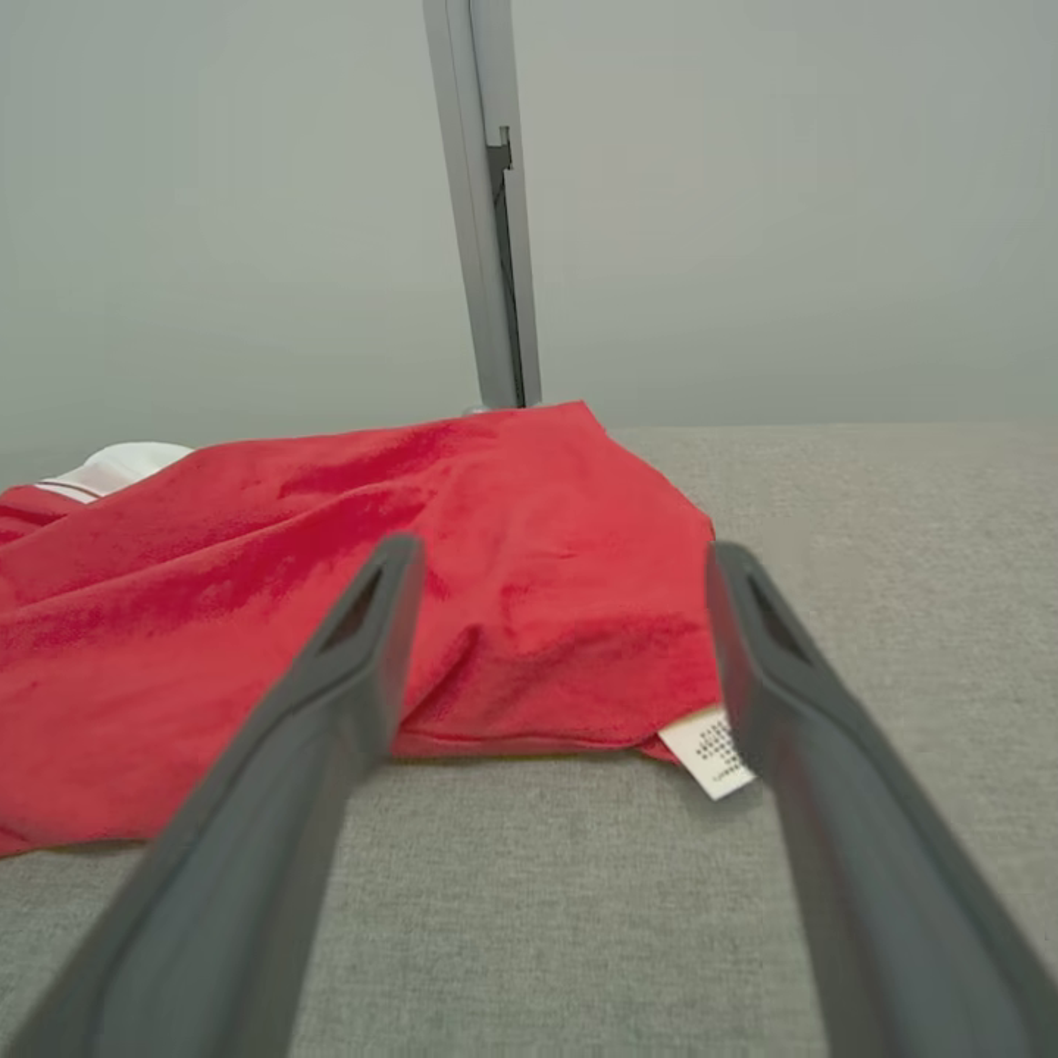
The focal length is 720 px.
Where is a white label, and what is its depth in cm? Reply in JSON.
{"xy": [695, 736], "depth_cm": 22.5}
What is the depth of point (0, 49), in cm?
59.6
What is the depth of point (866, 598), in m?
0.30
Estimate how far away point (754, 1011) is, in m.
0.18
